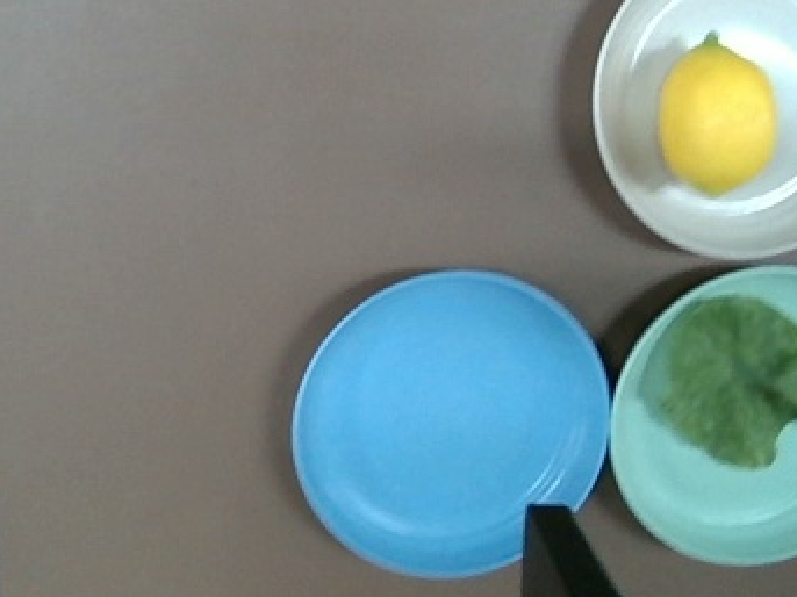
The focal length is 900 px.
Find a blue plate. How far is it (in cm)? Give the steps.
Position in the image: (451, 412)
Edges: (328, 526), (572, 317)
Apparent size = sqrt((572 - 328)^2 + (526 - 317)^2) = 321 px
True size: about 19.8 cm
Depth = focal length * true size / apparent size = 900 * 19.8 / 321 = 55.5 cm
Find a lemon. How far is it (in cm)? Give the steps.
Position in the image: (719, 117)
Edges: (670, 74), (764, 168)
Apparent size = sqrt((764 - 670)^2 + (168 - 74)^2) = 133 px
True size: about 7.3 cm
Depth = focal length * true size / apparent size = 900 * 7.3 / 133 = 49.4 cm
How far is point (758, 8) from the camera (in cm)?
54.0
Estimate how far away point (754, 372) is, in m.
0.57
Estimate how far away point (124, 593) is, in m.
0.58
